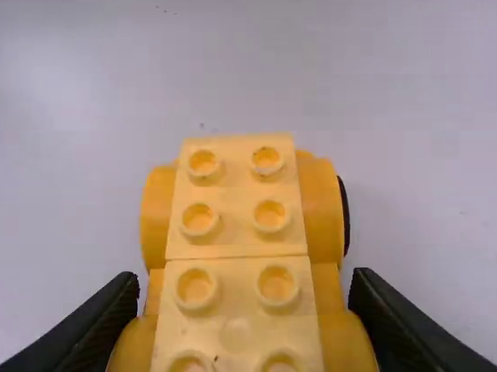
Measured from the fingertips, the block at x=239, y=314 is 1 in away.
